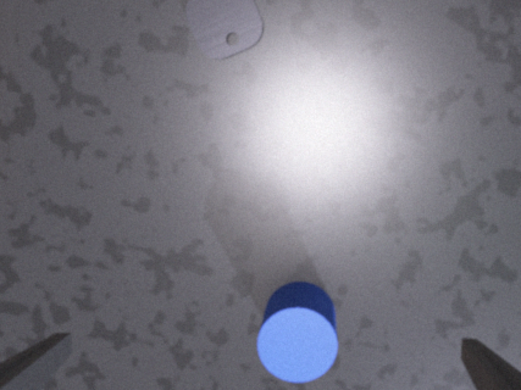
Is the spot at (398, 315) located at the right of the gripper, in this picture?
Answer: yes
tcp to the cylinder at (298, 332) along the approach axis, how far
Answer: ~47mm
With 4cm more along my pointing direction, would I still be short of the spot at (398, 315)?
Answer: yes
